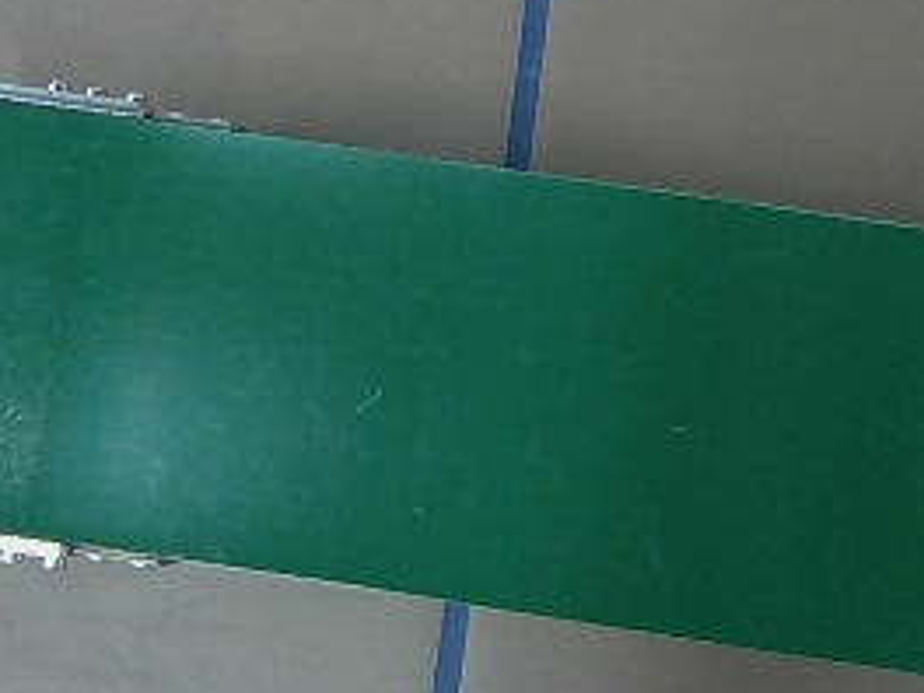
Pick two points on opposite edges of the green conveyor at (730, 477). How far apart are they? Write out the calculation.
Physical size ≈ 14.6 cm
Endpoints: (707, 638), (770, 209)
Size in the image = sqrt((770 - 707)^2 + (638 - 209)^2) = 434 px
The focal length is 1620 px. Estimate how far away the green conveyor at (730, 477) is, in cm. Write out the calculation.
Distance = focal length * physical size / size in the image = 1620 * 14.6 / 434 = 54.5 cm
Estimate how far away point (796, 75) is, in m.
0.636
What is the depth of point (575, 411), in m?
0.551
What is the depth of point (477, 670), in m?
0.611
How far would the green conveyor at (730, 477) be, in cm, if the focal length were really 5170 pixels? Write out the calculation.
Distance = focal length * physical size / size in the image = 5170 * 14.6 / 434 = 173.9 cm
